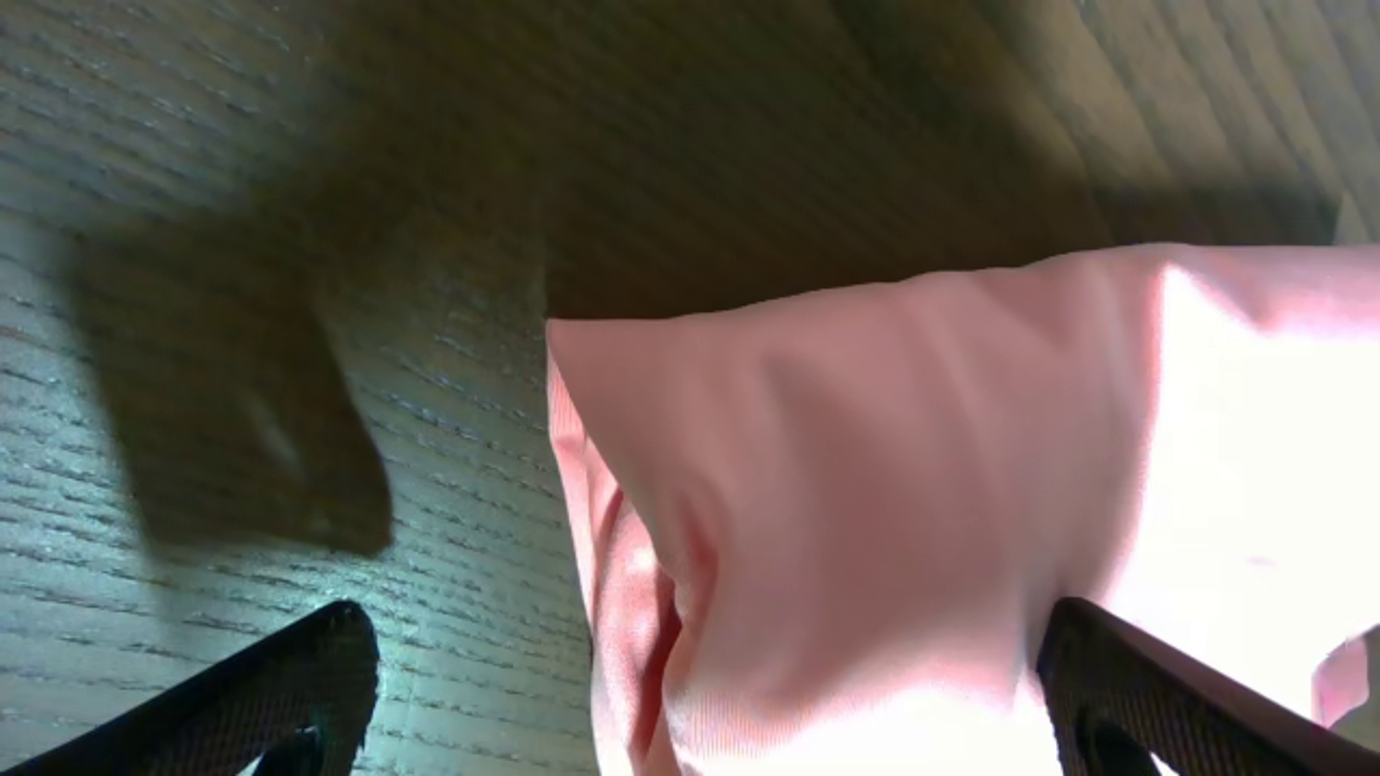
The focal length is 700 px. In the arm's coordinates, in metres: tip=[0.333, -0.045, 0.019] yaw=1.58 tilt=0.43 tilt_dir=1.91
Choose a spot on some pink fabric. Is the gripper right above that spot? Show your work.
Pink fabric: at (878, 462)
Spot straight below the gripper: (689, 636)
Gap right in the picture ≈ 0.020 m
Gap up in the picture ≈ 0.028 m
Picture right, in the arm's axes = (cos(yaw), sin(yaw)) = (cos(1.58), sin(1.58)) = (-0.009, 1.000)
Picture up, in the arm's axes = (-sin(yaw), cos(yaw)) = (-1.000, -0.009)
Move = gap right · picture right + gap up · picture up = 0.020 · (-0.009, 1.000) + 0.028 · (-1.000, -0.009) = (-0.028, 0.020) m
New position = tip + move = (0.333, -0.045) + (-0.028, 0.020) = (0.305, -0.025) m
Distance to move = √((-0.028)² + 0.020²) = 0.034 m
Lined up (within 0.02 m)? 0.034 ≥ 0.02, so no
